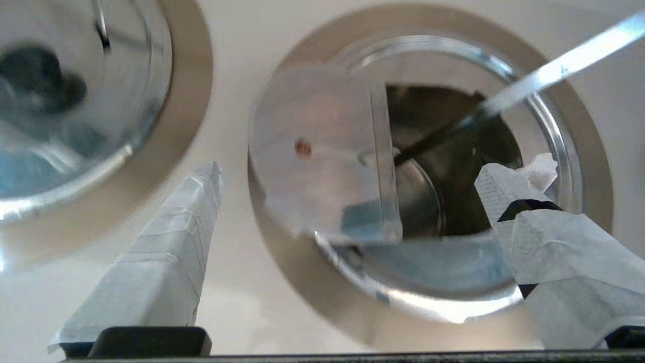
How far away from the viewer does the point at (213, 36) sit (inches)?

11.4 inches from the camera.

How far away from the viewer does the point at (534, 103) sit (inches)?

11.6 inches from the camera.

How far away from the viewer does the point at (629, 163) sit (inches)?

11.3 inches from the camera.

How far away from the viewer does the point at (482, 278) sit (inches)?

9.0 inches from the camera.

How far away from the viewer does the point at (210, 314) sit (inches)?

8.9 inches from the camera.

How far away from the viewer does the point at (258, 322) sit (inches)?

9.0 inches from the camera.

